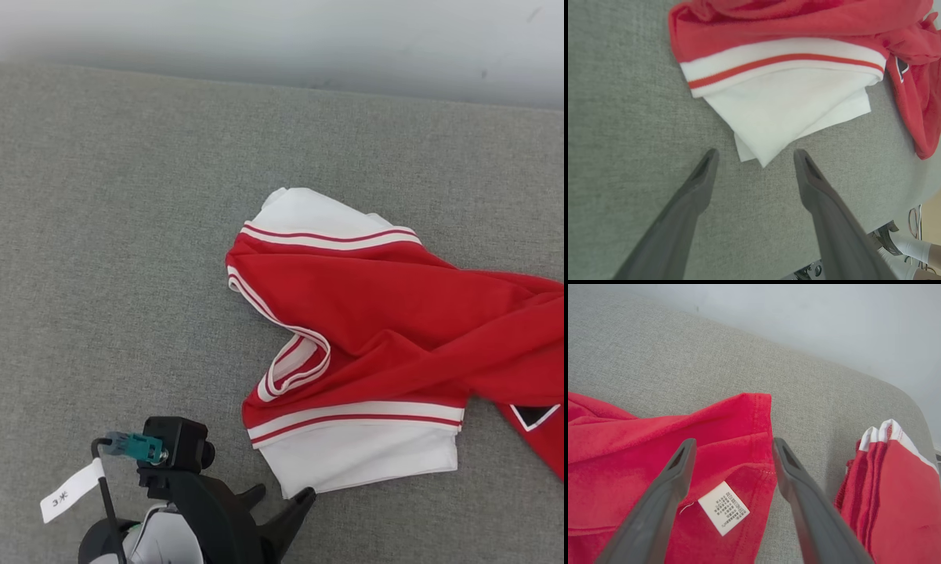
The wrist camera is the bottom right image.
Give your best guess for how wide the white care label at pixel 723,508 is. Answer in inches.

1.0 in

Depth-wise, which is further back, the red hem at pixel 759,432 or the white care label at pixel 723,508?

the red hem

